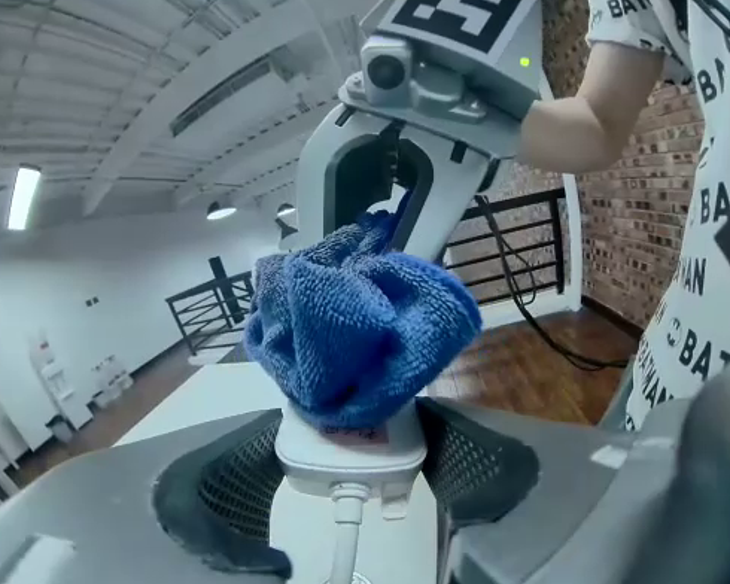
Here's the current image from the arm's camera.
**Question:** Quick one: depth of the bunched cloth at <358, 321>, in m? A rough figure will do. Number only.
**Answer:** 0.1

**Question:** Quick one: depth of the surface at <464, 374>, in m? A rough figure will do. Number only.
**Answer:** 1.4

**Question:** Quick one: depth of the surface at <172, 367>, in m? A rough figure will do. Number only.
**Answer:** 2.6

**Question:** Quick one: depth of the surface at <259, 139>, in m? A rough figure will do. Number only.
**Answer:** 2.9

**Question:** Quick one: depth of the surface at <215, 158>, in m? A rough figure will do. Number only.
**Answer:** 3.1

